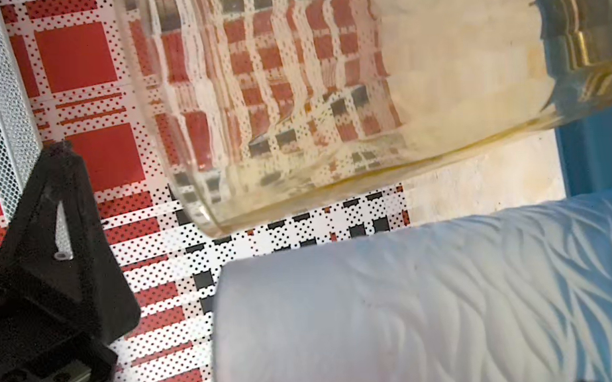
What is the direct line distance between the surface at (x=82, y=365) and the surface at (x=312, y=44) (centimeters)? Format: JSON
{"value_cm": 19.7}
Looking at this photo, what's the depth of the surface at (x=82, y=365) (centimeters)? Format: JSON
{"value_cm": 23.2}
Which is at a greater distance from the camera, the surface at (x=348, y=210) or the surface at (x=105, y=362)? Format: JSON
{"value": "surface at (x=348, y=210)"}
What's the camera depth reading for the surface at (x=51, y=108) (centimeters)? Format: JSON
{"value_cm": 60.1}
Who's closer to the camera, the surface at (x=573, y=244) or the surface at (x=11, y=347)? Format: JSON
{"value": "surface at (x=573, y=244)"}
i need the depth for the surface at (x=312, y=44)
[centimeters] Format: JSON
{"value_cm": 9.6}
